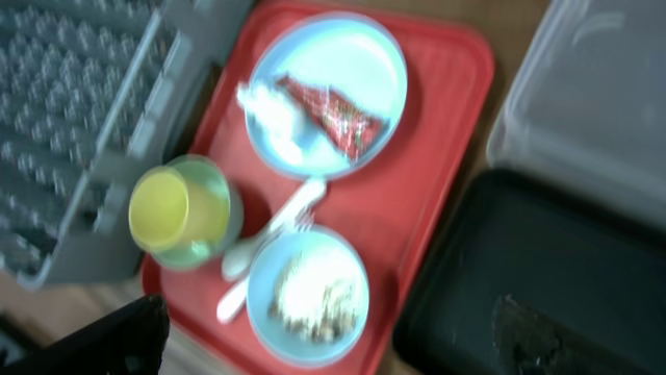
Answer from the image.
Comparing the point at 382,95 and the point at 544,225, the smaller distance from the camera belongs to the point at 544,225.
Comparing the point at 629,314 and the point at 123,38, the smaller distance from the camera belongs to the point at 629,314.
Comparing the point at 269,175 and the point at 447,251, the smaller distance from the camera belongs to the point at 447,251.
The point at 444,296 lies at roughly 30.6 cm from the camera.
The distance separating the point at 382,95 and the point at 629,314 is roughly 27.9 cm.
